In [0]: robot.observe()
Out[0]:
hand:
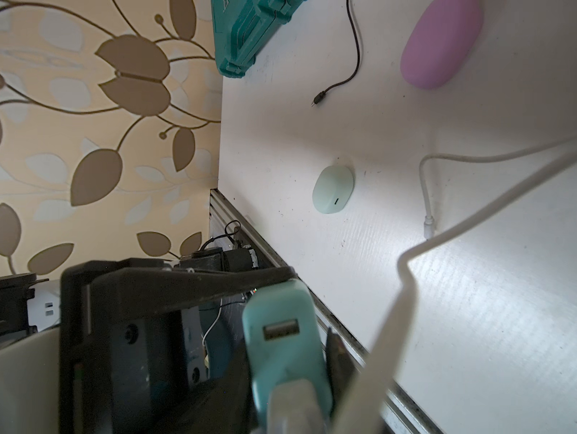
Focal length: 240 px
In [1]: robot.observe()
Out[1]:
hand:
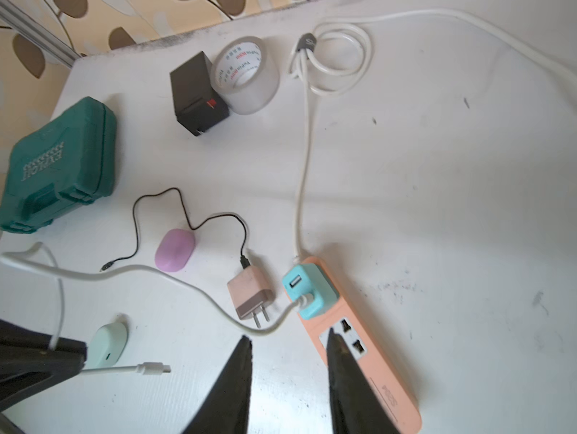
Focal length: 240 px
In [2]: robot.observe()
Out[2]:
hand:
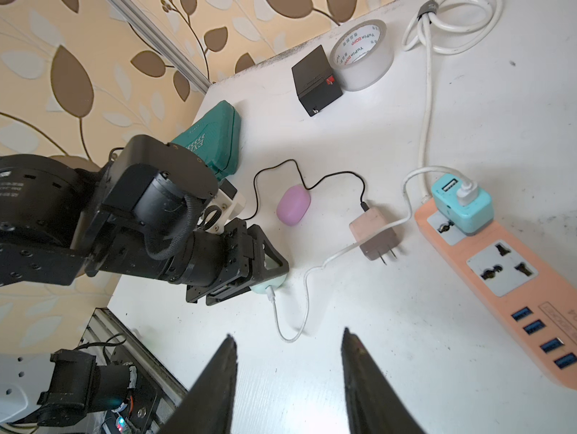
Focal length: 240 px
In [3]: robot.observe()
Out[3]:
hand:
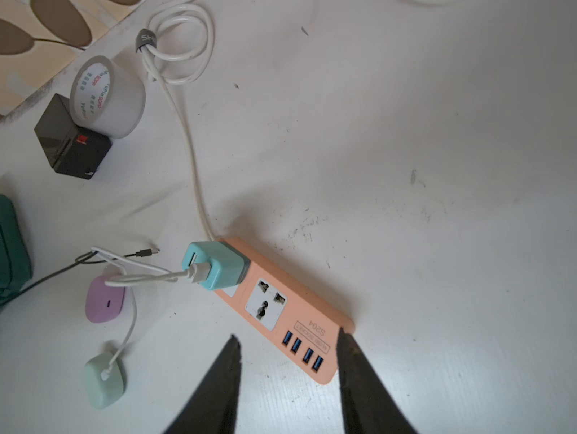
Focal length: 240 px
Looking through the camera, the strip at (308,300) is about 8.6 inches away.
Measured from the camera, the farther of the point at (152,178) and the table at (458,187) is the point at (152,178).
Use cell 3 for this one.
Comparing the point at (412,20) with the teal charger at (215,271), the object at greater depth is the point at (412,20).
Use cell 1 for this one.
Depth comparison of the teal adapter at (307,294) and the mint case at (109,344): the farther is the mint case.
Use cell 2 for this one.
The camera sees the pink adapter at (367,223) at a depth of 11.2 inches.
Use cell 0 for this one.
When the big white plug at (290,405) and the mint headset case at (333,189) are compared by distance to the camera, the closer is the big white plug.
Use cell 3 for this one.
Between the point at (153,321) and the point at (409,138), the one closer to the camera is the point at (409,138).
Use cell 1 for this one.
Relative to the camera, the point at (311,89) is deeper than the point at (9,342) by 7.1 inches.
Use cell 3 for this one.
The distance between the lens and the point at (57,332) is 15.0 inches.
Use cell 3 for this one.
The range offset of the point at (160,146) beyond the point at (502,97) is 5.3 inches.
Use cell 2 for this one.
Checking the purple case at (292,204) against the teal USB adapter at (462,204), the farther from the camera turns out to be the purple case.
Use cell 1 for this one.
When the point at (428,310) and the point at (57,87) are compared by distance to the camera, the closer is the point at (428,310).
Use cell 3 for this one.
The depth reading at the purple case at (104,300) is 12.5 inches.
